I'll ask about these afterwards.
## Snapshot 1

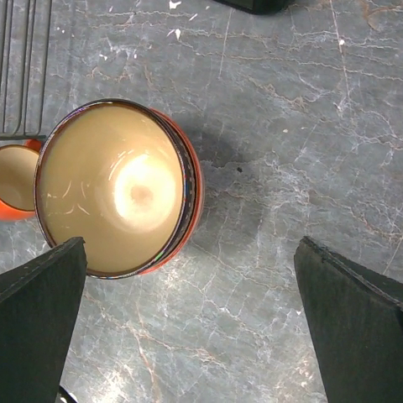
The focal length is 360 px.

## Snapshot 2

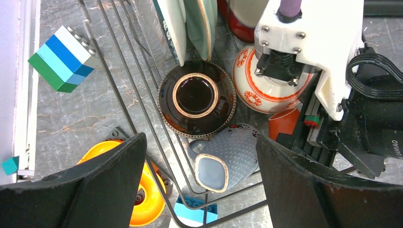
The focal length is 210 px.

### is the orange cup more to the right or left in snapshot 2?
right

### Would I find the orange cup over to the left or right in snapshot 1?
left

